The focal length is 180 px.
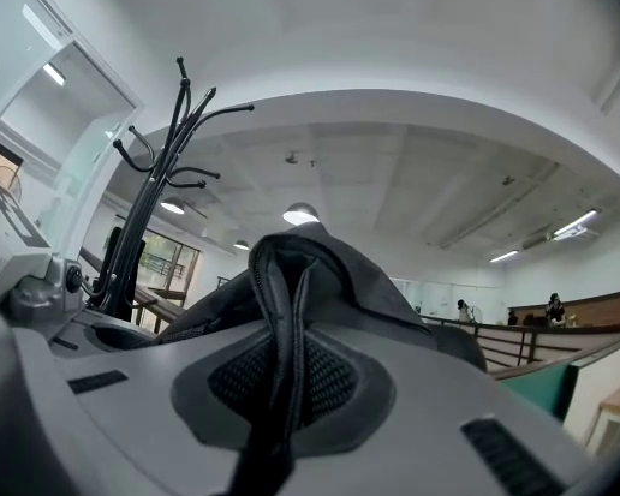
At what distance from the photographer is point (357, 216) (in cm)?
451.7

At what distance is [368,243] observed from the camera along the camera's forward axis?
5.371 meters

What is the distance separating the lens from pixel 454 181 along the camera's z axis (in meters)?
2.865

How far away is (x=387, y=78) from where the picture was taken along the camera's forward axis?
2.266 feet

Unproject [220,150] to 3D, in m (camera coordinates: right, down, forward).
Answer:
(-1.647, -1.809, 2.844)

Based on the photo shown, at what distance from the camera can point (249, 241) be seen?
5.867 meters

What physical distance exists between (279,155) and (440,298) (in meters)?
5.925

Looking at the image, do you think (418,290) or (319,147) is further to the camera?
(418,290)

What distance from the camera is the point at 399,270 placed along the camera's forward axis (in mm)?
5181

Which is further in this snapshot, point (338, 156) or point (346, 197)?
point (346, 197)

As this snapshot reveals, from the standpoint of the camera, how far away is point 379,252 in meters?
5.311

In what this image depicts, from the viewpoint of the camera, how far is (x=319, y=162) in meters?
3.103

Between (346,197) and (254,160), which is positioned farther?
(346,197)

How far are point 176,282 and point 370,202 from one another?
6.631 meters

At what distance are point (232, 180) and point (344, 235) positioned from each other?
343.3cm

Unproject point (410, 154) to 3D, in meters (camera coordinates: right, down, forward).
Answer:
(1.695, -1.507, 2.621)

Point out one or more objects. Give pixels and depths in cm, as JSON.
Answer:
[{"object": "thin strap", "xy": [287, 335], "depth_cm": 9.5}]

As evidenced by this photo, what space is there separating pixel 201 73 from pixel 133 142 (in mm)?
988
